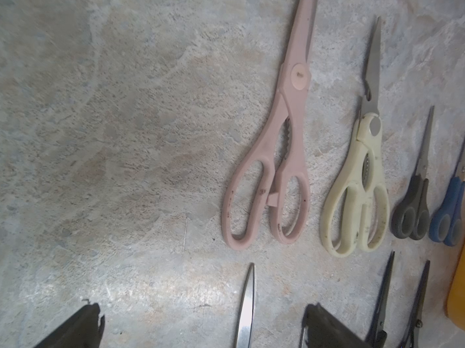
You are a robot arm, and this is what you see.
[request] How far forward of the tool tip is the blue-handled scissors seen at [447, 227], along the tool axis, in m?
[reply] Close to 0.155 m.
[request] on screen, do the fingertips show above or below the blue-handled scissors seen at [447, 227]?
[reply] In the image, the fingertips are below the blue-handled scissors seen at [447, 227].
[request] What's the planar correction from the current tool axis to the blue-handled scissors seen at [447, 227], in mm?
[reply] Aligning the claw with the blue-handled scissors seen at [447, 227] in gripper coordinates takes 294 mm right and 70 mm down.
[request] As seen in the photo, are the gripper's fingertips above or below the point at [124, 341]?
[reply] In the photo, the gripper's fingertips are above the point at [124, 341].
